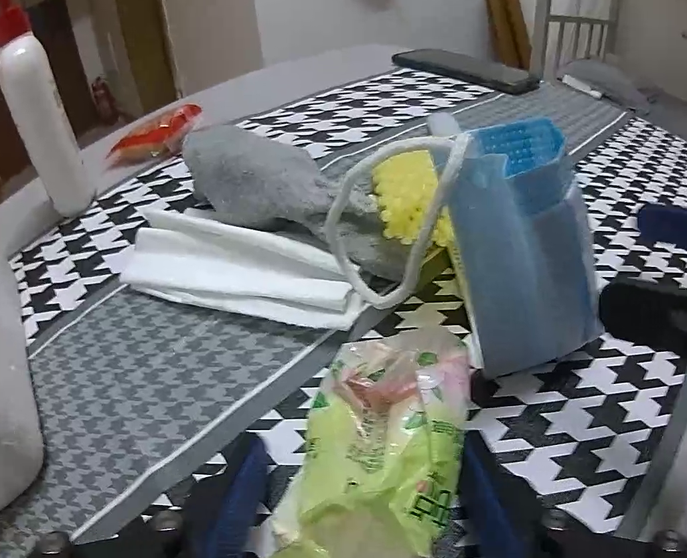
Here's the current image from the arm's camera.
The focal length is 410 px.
Input: I'm trying to figure out if the surface at [344, 31] or the blue masks at [525, 269] is closer to the camera. Which?
[A] the surface at [344, 31]
[B] the blue masks at [525, 269]
Output: B
Input: I'm trying to figure out if the surface at [424, 117] or the surface at [201, 412] is closer to the camera. Which?
[A] the surface at [201, 412]
[B] the surface at [424, 117]
Output: A
Input: I'm trying to figure out if the surface at [286, 422] or the surface at [201, 235] is closer to the camera. Which?
[A] the surface at [201, 235]
[B] the surface at [286, 422]
Output: B
